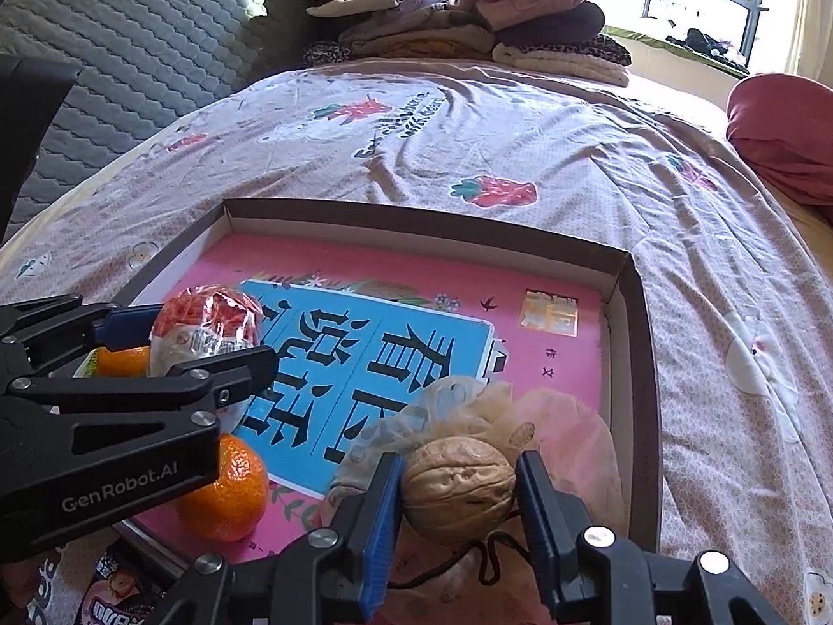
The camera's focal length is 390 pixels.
When painting this scene from back to front, would the walnut be painted before the pink-and-blue book? Answer: no
If a person has spotted the walnut, is looking leftward in the picture the right advice for finding the mandarin @ (232, 488)? Answer: yes
First claim: the walnut is nearer the camera than the pink-and-blue book. Second claim: the pink-and-blue book is nearer the camera than the walnut. Which is true, the first claim or the second claim? Answer: the first claim
If paper is unrolled rightward across the image from beyond both, which of the drawstring fabric pouch or the pink-and-blue book vanishes under it first? Answer: the pink-and-blue book
Which of the walnut or the pink-and-blue book would a wiper moving upward from the image's bottom border reach sooner? Answer: the walnut
Which vertical edge of the picture, right or left, is furthest from the mandarin @ (232, 488)? Answer: right
